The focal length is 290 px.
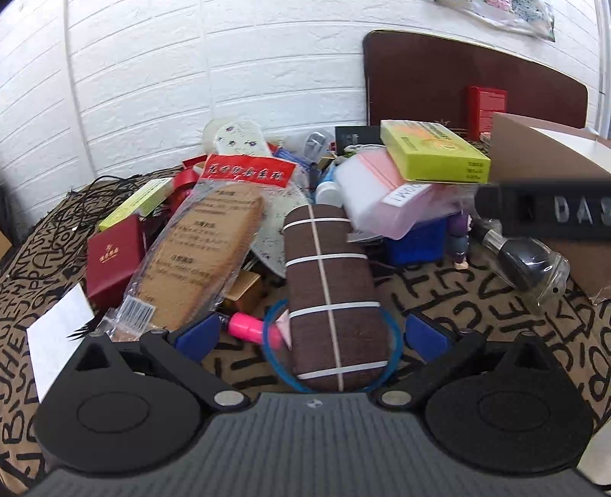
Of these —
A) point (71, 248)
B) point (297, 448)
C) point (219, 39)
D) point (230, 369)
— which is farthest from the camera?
point (219, 39)

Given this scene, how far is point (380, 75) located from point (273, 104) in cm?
20.2

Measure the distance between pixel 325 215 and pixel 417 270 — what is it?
0.293ft

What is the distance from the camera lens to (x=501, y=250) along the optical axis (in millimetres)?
200

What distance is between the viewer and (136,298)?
0.176 metres

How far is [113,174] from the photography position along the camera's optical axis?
0.465 meters

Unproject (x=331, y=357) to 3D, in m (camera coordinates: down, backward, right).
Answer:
(0.054, -0.141, 0.010)

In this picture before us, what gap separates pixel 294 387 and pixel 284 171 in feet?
0.583

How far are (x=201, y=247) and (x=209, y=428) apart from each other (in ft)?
0.541

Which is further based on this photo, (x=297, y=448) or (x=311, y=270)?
(x=311, y=270)

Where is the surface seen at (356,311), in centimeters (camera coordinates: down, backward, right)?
(3.3, -15.8, 2.5)

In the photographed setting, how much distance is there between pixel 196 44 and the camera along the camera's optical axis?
36.5 cm

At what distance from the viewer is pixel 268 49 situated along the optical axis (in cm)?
39.5

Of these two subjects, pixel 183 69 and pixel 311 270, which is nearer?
pixel 311 270

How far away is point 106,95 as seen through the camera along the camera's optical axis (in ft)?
1.225

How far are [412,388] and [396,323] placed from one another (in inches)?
4.88

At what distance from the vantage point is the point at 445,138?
192 millimetres

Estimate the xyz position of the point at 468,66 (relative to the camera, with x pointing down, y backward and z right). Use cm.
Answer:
(-38.1, -43.0, 32.0)

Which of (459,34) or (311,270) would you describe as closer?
(311,270)

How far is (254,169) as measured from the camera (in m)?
0.249

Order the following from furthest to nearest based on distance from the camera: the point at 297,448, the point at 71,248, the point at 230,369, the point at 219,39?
the point at 219,39, the point at 71,248, the point at 230,369, the point at 297,448

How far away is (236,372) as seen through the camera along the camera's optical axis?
0.160 metres

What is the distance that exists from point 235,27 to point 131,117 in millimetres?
250
